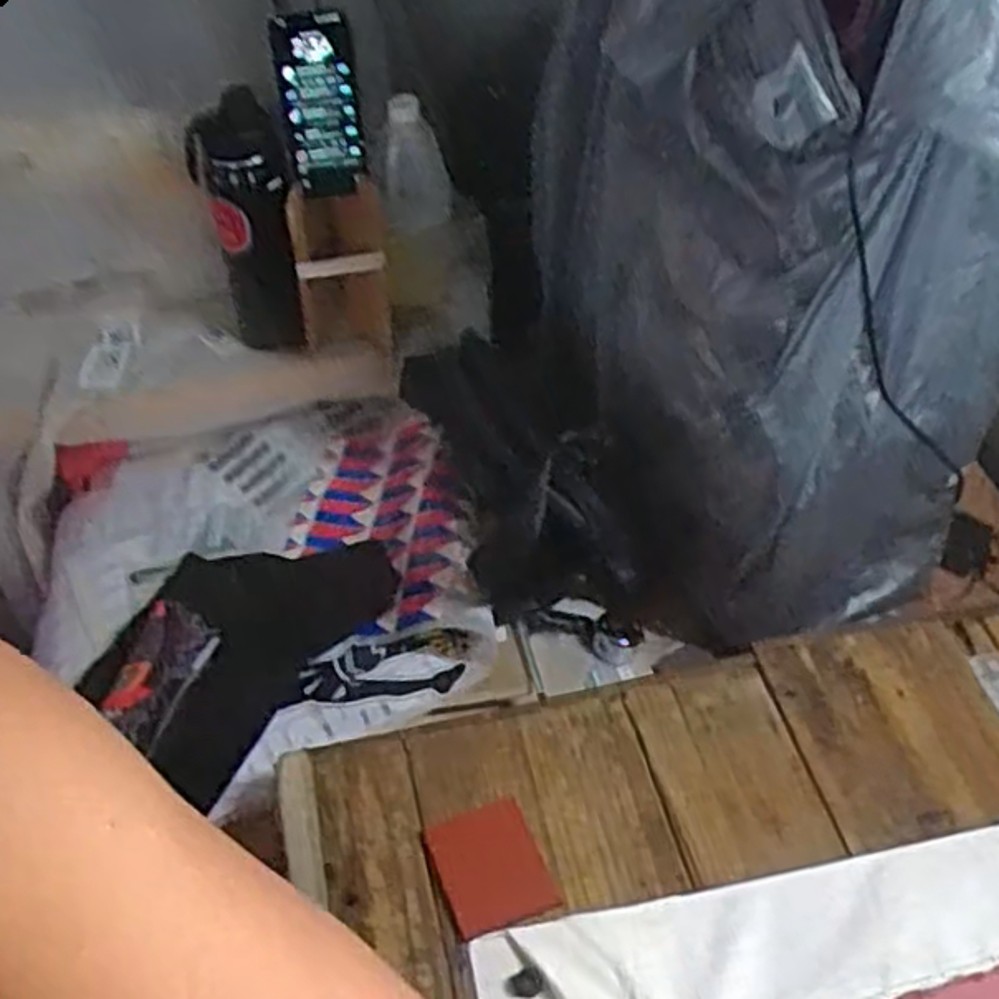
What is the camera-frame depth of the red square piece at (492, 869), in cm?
78.0
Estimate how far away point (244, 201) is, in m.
1.006
